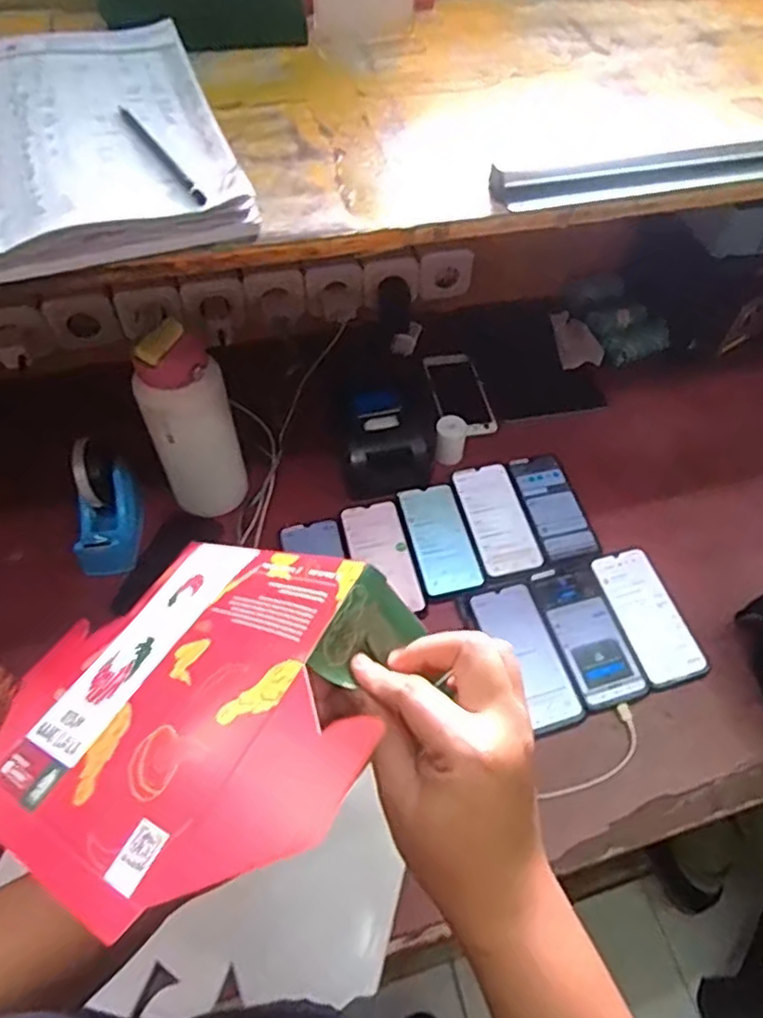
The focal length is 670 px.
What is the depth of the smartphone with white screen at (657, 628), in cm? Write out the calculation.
Edges: (617, 553), (683, 682)
True size across the view ≈ 16.9 cm
Apparent size = √((683 - 617)² + (682 - 553)²) = 145 px
Depth = focal length × true size / apparent size = 670 × 16.9 / 145 = 78.1 cm
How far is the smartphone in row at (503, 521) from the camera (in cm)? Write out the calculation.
Edges: (477, 467), (517, 574)
True size across the view ≈ 14.4 cm
Apparent size = √((517 - 477)² + (574 - 467)²) = 114 px
Depth = focal length × true size / apparent size = 670 × 14.4 / 114 = 84.6 cm
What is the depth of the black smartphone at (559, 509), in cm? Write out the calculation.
Edges: (529, 457), (576, 560)
True size across the view ≈ 14.5 cm
Apparent size = √((576 - 529)² + (560 - 457)²) = 113 px
Depth = focal length × true size / apparent size = 670 × 14.5 / 113 = 86.0 cm
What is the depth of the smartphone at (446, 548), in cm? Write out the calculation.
Edges: (425, 488), (458, 595)
True size across the view ≈ 13.7 cm
Apparent size = √((458 - 425)² + (595 - 488)²) = 112 px
Depth = focal length × true size / apparent size = 670 × 13.7 / 112 = 82.0 cm
